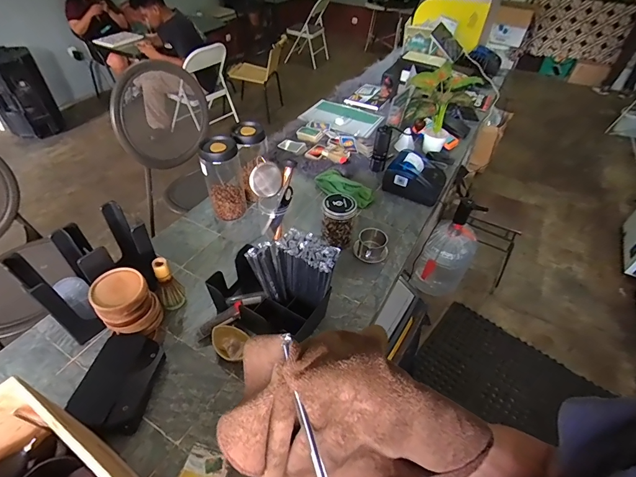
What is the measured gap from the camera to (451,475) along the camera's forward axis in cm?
36.3

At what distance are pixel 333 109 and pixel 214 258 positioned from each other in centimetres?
101.5

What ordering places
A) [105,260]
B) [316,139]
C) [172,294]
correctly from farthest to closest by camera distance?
[316,139] → [172,294] → [105,260]

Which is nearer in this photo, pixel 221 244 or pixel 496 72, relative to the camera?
pixel 221 244

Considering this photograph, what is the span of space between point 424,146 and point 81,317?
1.317 m

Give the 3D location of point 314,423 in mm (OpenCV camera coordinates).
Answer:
(-4, 165, 306)

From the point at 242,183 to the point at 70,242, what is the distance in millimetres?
491

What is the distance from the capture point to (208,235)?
0.998 m

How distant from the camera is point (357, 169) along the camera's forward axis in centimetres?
127.3

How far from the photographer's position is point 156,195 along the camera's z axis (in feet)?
7.876

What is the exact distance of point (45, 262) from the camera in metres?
1.117

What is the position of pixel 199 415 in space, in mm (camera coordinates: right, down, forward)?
(-224, 334, 637)

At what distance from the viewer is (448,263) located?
1.950 meters

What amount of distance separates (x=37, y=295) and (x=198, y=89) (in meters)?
1.178

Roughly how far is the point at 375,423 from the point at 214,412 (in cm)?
43.5

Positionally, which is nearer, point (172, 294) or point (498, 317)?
point (172, 294)

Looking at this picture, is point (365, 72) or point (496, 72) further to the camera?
point (365, 72)

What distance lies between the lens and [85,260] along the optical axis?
2.159 ft

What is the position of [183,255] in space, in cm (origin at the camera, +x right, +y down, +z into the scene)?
(-38.2, 4.9, 96.1)

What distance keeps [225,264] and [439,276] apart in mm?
1491

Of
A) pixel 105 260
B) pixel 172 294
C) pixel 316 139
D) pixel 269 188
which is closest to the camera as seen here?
pixel 105 260

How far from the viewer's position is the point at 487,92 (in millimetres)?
1873

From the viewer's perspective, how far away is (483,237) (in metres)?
2.323
